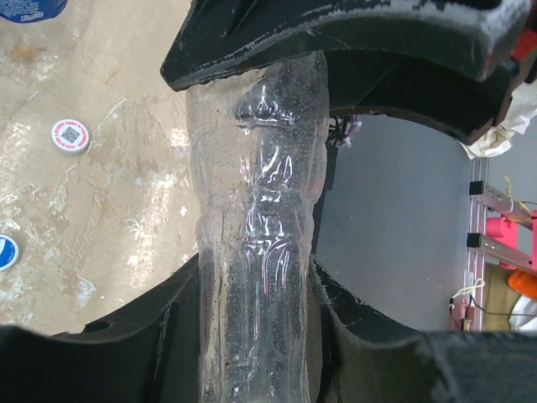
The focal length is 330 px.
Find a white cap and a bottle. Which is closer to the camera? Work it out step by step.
White cap: at (70, 134), depth ≈ 28.3 cm
Bottle: at (258, 123), depth ≈ 11.3 cm
Compare the depths: 11.3 < 28.3
Closer: bottle
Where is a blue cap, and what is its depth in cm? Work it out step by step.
Position in the image: (8, 245)
Endpoints: (9, 237), (9, 266)
Size in pixels = 266 - 237 = 29 px
True size ≈ 2.3 cm
Distance = focal length * true size / size in pixels = 330 * 2.3 / 29 = 26.2 cm
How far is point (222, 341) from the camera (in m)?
0.101
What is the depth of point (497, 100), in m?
0.117
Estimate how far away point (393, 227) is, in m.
0.537
